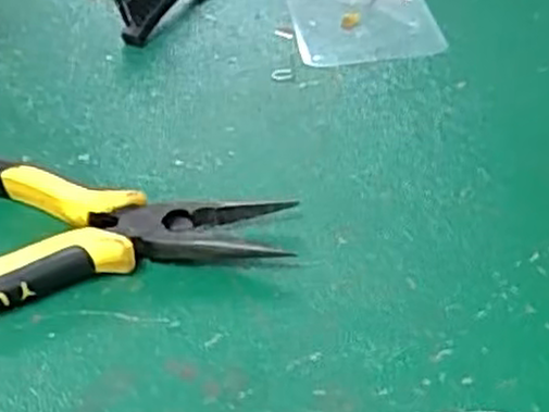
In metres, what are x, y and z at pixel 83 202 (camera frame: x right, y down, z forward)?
(-0.072, -0.001, 0.311)

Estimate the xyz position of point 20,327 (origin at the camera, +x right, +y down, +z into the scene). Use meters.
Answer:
(-0.088, 0.042, 0.284)

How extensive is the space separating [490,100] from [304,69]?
88 mm

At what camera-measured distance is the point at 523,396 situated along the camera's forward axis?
250mm

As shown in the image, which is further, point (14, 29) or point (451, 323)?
point (14, 29)

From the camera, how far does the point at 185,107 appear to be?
38.4 centimetres

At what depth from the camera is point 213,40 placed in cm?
42.8

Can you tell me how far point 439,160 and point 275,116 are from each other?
0.258 ft

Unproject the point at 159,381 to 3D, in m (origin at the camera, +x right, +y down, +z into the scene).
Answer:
(-0.037, 0.056, 0.263)

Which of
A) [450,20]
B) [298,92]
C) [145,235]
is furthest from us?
[450,20]

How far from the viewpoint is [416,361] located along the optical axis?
0.864ft

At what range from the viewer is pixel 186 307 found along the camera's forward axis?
28.5cm

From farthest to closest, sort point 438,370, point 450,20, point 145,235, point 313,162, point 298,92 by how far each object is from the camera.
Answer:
1. point 450,20
2. point 298,92
3. point 313,162
4. point 145,235
5. point 438,370

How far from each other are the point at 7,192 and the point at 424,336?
0.174 metres

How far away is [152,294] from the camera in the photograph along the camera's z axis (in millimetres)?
292

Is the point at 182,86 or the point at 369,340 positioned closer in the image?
the point at 369,340

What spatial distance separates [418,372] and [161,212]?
0.111 meters

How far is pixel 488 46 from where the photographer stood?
40.9cm

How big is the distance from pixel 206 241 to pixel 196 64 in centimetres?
14.0

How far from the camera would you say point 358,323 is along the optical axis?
0.276m

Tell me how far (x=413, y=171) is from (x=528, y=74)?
0.318 feet

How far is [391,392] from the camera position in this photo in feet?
0.836

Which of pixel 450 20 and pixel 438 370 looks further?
pixel 450 20
